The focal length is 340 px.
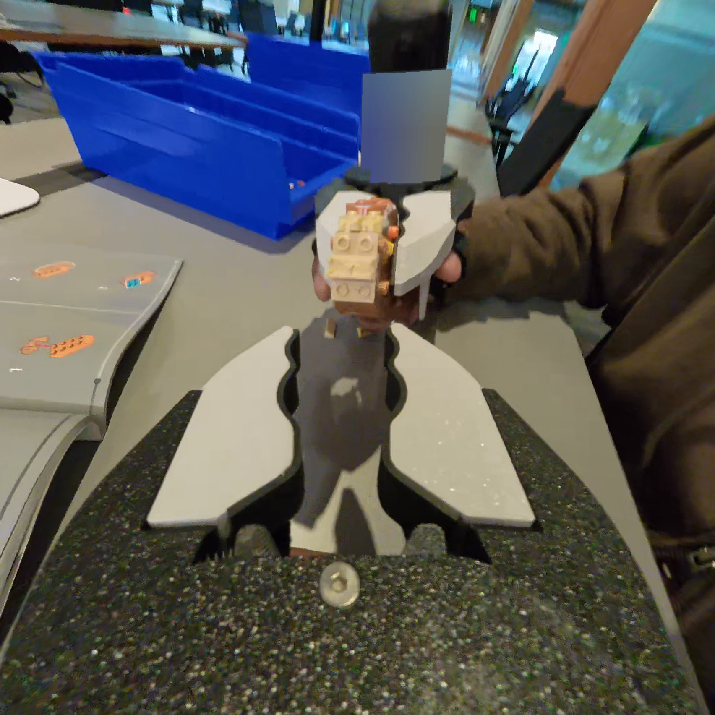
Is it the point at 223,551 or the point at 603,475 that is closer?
the point at 223,551

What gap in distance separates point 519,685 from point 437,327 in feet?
0.969

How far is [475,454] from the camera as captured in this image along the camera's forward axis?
76mm

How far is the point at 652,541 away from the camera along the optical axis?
0.227 meters

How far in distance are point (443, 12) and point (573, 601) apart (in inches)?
9.70

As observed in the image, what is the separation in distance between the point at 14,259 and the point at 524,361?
44.2cm

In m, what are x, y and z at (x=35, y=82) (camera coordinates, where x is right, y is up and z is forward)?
(-3.116, 2.648, 3.082)

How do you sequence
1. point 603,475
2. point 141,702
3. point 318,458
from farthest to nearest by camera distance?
point 603,475 > point 318,458 > point 141,702

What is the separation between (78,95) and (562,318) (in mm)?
568

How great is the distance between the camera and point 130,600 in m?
0.050

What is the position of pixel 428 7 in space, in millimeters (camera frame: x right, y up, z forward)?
(36, 180, 173)

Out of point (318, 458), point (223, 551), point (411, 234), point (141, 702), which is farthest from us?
point (318, 458)

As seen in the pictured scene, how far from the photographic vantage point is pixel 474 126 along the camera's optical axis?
66.37 inches

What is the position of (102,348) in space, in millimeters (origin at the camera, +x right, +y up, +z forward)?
(-152, 6, 193)

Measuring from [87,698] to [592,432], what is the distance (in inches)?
12.65

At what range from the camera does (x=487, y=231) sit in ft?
1.015

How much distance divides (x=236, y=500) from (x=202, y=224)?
1.233 ft

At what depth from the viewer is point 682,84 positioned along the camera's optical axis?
139.20 inches

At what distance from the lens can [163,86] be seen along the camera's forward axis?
45.3 cm

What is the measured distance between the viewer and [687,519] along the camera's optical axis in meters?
0.217

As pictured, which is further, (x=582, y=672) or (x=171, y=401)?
(x=171, y=401)

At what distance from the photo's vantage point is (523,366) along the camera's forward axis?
31.7cm
